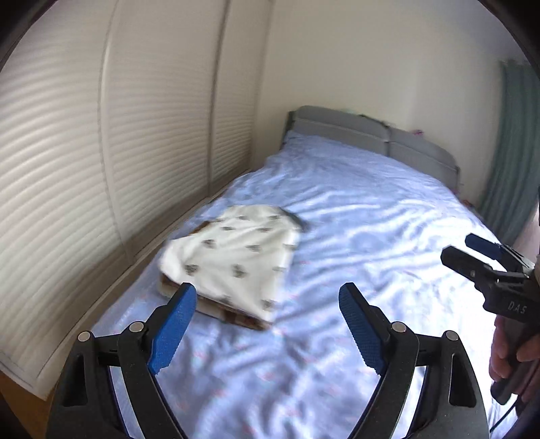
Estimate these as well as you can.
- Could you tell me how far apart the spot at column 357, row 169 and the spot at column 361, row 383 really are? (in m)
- 1.255 m
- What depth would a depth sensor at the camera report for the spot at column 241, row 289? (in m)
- 0.272 m
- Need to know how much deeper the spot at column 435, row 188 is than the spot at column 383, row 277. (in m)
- 0.780 m
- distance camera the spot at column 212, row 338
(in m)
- 0.268 m
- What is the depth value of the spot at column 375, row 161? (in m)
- 1.317 m
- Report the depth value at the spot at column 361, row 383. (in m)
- 0.213 m
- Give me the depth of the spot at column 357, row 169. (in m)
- 1.213 m
